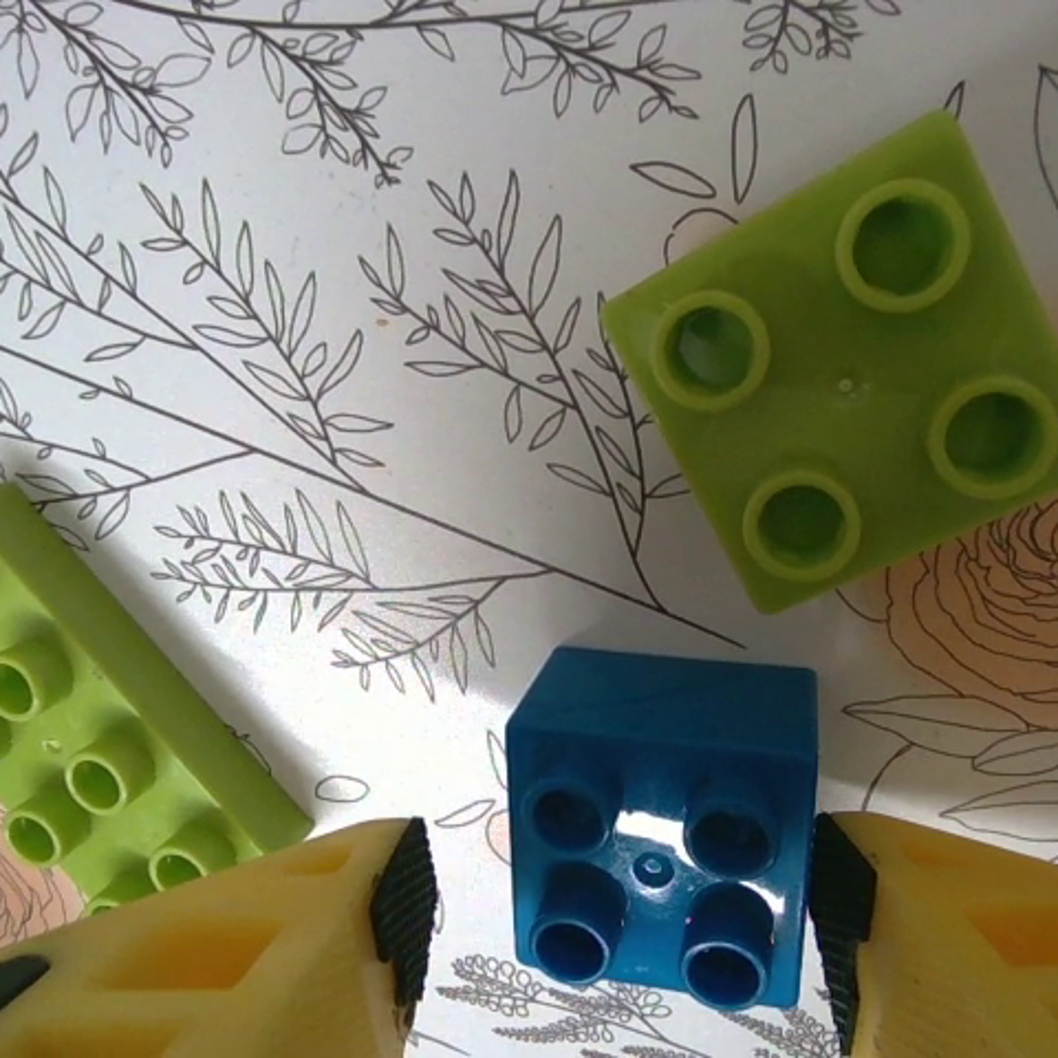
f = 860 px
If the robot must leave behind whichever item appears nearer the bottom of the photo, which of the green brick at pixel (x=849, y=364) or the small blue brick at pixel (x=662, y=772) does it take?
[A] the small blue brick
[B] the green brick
[B] the green brick
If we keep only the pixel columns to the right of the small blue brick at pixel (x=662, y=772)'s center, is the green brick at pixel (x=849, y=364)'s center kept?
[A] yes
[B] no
[A] yes
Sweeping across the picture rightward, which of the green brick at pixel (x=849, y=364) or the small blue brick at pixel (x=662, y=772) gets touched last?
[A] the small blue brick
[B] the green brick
[B] the green brick
